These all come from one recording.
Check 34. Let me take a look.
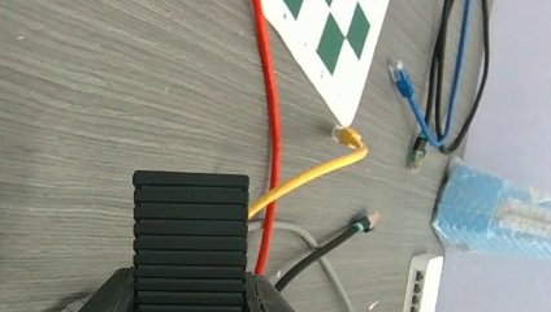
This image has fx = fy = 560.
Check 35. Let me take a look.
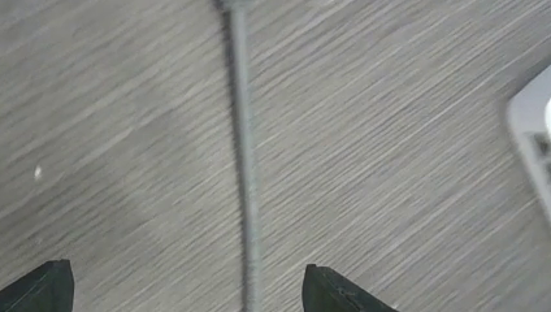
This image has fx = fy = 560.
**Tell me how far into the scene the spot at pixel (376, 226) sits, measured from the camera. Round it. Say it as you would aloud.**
twenty-six centimetres

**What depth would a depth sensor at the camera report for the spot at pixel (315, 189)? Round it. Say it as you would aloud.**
twenty-four centimetres

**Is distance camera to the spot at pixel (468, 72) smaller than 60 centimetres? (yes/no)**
yes

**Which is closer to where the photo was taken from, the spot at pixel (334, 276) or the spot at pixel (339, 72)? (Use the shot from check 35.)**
the spot at pixel (334, 276)

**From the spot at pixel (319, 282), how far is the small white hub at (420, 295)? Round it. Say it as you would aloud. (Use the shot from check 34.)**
twenty-seven centimetres

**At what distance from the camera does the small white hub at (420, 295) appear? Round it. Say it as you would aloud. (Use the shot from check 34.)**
seventy-two centimetres

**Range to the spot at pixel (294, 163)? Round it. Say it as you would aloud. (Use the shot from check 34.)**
forty-three centimetres

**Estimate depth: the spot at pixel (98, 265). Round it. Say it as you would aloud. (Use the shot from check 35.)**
twenty centimetres

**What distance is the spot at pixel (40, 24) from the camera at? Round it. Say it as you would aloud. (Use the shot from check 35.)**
nineteen centimetres

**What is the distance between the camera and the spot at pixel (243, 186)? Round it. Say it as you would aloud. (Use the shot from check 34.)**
thirteen centimetres

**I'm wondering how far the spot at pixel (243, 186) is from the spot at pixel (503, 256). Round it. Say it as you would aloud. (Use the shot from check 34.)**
eighty-three centimetres

